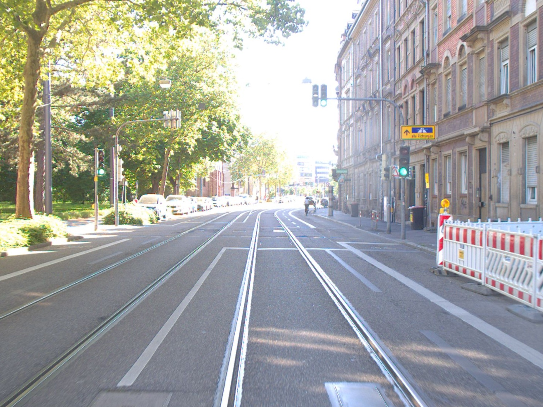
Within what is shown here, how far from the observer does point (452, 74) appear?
24587 mm

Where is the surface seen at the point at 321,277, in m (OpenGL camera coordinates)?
(0.96, -1.36, -11.57)

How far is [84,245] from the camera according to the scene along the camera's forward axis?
19258 mm

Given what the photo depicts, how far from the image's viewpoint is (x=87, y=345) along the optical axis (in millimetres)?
6361

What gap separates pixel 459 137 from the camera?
77.1 ft

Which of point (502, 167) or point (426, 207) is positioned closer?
point (502, 167)

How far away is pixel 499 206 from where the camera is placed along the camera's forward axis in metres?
19.8

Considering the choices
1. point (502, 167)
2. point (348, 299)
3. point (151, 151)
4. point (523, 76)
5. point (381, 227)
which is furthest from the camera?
point (151, 151)

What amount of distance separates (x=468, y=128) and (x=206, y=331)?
18.3 m

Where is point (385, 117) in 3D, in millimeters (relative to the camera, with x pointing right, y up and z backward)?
(7310, 5299, -38316)

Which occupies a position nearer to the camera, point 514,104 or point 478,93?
point 514,104

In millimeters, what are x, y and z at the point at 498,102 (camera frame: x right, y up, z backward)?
(7616, 3230, -19870)

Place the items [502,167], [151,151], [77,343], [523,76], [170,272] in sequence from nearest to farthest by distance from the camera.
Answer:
[77,343] → [170,272] → [523,76] → [502,167] → [151,151]

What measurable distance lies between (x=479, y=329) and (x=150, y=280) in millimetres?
6144

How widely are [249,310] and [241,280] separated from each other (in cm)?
276

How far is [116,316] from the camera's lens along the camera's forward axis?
789 cm

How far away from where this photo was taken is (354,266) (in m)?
13.2

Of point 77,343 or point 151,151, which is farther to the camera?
point 151,151

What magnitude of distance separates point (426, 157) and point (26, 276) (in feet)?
67.8

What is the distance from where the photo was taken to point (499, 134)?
64.7 feet

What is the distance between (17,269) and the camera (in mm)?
12809

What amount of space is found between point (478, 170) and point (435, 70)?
6461 millimetres

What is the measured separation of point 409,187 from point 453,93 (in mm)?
9298
